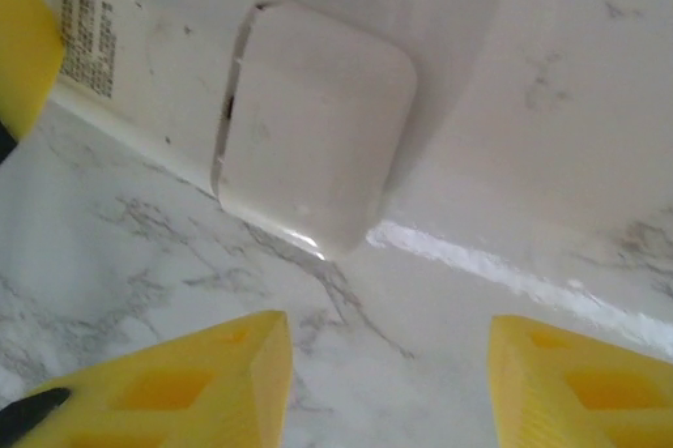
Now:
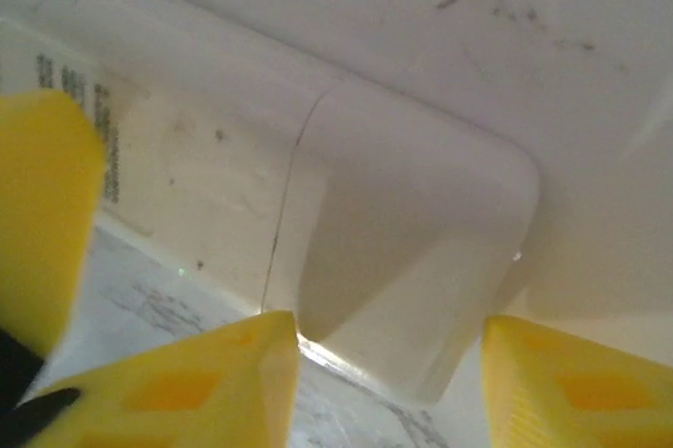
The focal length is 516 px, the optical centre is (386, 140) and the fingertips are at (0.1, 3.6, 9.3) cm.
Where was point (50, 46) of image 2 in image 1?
out of view
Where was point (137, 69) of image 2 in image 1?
out of view
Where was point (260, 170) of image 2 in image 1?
[214, 53]
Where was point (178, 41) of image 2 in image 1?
out of view
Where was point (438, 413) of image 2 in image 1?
[351, 272]
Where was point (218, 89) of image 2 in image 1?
out of view
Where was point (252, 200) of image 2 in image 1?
[208, 79]
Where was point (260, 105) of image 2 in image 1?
[216, 5]
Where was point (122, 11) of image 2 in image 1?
out of view
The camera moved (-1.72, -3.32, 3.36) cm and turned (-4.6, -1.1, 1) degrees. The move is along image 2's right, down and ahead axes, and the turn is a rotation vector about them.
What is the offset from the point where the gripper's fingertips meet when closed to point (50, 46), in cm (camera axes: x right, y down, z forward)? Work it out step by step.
Same point in image 1: out of view, so can't triangulate
Depth ≈ 9.5 cm
Right of the camera = (x - centre x) × depth / focal length = (50 - 386) × 9.5 / 516 = -6.2 cm
Down from the camera = (y - centre y) × depth / focal length = (46 - 140) × 9.5 / 516 = -1.7 cm
From the fingertips = (right, down, depth) - fingertips = (-6.2, -1.7, 9.5) - (0.1, 3.6, 9.3) = (-6.3, -5.3, 0.2) cm
Between the fingers? no
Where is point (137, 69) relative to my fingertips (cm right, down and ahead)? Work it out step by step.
Same point in image 1: out of view, so can't triangulate
Depth ≈ 8.8 cm
Right of the camera = (x - centre x) × depth / focal length = (137 - 386) × 8.8 / 516 = -4.2 cm
Down from the camera = (y - centre y) × depth / focal length = (69 - 140) × 8.8 / 516 = -1.2 cm
From the fingertips = (right, down, depth) - fingertips = (-4.2, -1.2, 8.8) - (0.1, 3.6, 9.3) = (-4.3, -4.8, -0.5) cm
Between the fingers? no
